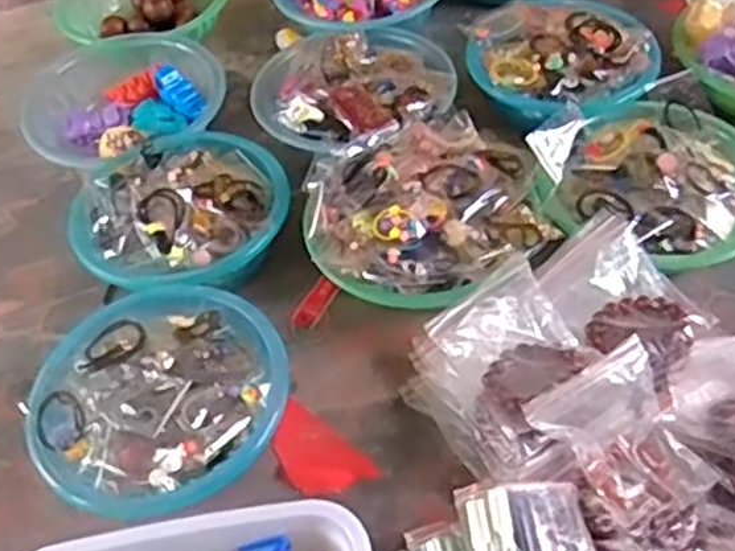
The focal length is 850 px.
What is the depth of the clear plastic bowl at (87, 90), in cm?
105.1
